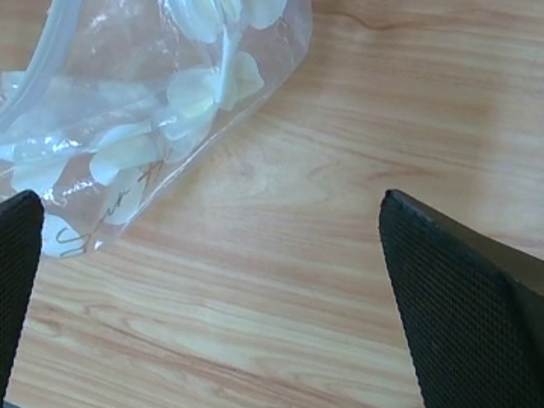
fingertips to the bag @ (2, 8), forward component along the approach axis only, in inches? 7.3
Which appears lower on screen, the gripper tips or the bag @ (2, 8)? the gripper tips
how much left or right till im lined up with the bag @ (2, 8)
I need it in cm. 12.1 to the left
